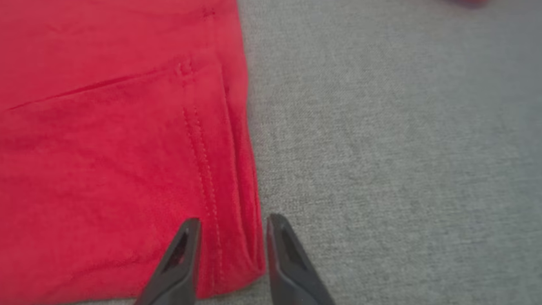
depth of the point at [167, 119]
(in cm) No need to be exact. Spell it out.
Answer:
thirteen centimetres
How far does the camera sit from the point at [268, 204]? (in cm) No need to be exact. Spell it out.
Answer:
twelve centimetres
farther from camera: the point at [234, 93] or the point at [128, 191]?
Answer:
the point at [234, 93]
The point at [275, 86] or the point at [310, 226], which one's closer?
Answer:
the point at [310, 226]
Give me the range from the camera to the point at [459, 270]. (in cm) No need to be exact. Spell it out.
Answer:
eleven centimetres
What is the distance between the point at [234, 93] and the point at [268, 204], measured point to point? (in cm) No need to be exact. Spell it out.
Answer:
five centimetres
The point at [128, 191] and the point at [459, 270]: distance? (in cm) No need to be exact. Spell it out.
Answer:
twelve centimetres
